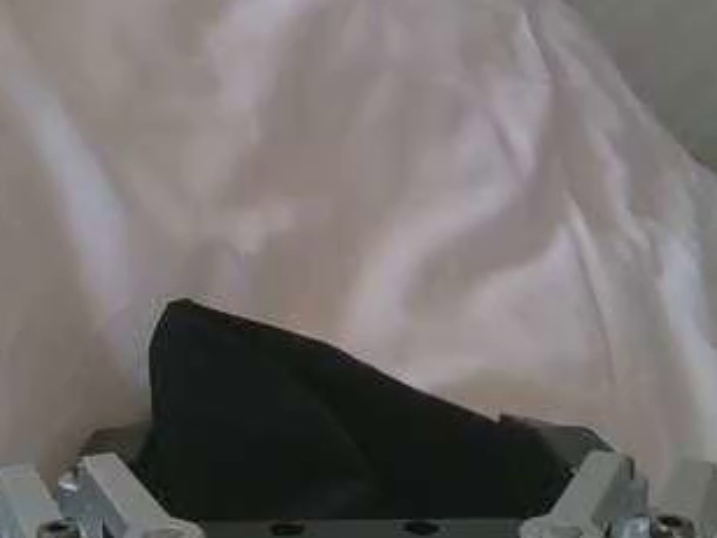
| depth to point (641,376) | 435 mm |
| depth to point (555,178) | 549 mm |
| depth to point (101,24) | 296 mm |
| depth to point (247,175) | 308 mm |
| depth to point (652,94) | 3403 mm |
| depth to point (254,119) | 337 mm |
